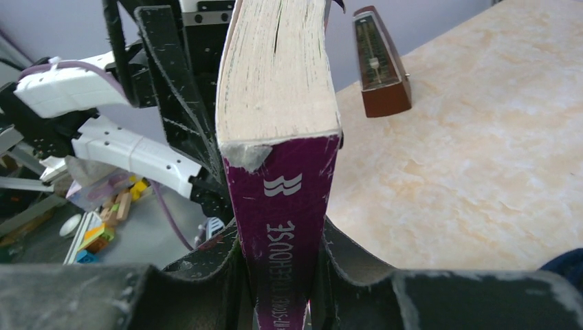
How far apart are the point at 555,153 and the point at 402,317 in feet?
1.700

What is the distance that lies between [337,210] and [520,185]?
265 mm

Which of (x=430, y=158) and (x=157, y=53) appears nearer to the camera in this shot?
(x=157, y=53)

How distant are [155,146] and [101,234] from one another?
38.4cm

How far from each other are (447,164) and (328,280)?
0.476m

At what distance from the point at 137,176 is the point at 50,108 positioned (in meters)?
0.444

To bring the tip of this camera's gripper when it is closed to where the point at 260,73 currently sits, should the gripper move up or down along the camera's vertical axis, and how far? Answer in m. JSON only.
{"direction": "up", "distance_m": 0.040}

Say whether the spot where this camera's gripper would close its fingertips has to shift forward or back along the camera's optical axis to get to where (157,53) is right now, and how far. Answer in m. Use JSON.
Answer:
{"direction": "forward", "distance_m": 0.044}

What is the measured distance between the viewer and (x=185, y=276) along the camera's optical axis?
2.49 inches

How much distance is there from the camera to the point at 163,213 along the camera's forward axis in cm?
73.4

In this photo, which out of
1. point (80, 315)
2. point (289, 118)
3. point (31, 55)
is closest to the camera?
point (80, 315)

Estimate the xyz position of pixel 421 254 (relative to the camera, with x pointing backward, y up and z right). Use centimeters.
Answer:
(-40.6, -12.0, 17.7)

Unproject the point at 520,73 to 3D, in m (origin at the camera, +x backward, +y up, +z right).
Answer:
(-0.528, 0.168, 0.411)

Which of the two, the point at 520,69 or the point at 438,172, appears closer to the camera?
the point at 438,172

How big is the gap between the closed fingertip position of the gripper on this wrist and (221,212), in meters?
0.394

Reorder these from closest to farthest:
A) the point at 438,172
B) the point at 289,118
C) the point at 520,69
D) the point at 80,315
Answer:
the point at 80,315
the point at 289,118
the point at 438,172
the point at 520,69

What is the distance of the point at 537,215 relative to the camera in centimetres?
37.2

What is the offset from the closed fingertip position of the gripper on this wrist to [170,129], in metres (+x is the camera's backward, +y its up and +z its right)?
(-0.079, 0.049, -0.090)

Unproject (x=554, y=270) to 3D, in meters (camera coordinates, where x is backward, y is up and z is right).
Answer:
(-0.277, -0.098, 0.248)

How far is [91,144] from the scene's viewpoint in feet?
1.506

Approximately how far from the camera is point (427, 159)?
0.500 meters

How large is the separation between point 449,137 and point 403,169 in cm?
9.7

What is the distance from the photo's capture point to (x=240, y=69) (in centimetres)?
6.2

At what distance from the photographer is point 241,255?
0.299ft

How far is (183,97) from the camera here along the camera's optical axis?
0.196 metres

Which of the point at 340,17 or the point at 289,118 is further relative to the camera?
the point at 340,17

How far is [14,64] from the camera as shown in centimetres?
60.3
